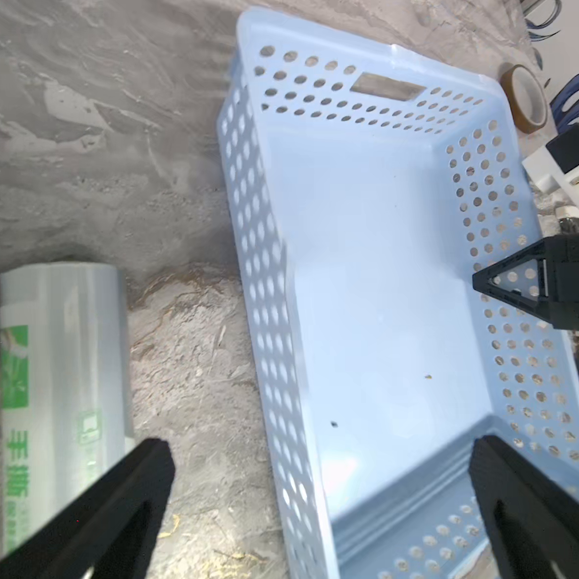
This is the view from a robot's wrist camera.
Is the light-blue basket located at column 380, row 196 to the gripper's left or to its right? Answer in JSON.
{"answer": "right"}

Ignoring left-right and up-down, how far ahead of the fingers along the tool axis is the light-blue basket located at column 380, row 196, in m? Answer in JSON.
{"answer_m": 0.236}

